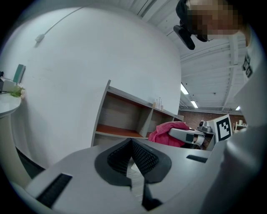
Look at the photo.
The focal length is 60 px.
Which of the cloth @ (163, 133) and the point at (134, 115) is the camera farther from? Probably the point at (134, 115).
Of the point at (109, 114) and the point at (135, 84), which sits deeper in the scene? That would be the point at (135, 84).
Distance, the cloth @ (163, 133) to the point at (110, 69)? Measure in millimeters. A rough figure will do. Best guess: 501 mm.
